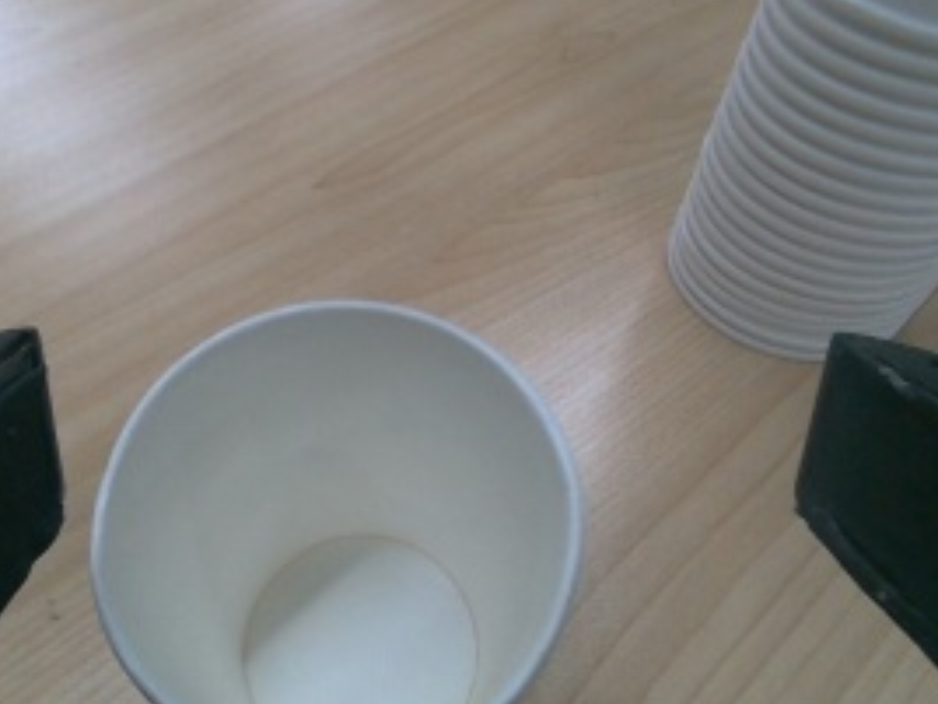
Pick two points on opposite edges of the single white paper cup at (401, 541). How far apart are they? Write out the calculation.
True size ≈ 7.2 cm
Edge pixels: (92, 541), (579, 541)
Size in pixels = 579 - 92 = 487 px
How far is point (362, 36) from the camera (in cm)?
32.4
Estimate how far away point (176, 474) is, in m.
0.134
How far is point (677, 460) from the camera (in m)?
0.202
